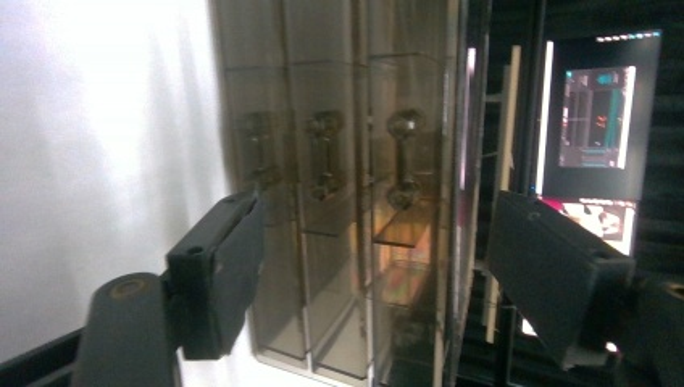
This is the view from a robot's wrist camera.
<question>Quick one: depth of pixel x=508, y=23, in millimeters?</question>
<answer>approximately 1593mm</answer>
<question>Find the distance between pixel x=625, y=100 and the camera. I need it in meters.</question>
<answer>approximately 1.328m</answer>
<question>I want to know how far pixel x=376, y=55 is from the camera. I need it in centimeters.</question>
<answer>approximately 12.4cm</answer>
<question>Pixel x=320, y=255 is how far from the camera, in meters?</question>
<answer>approximately 0.157m</answer>
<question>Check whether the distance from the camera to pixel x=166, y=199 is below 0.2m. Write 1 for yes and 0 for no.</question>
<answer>1</answer>
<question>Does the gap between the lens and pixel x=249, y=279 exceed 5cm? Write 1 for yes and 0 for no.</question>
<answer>1</answer>
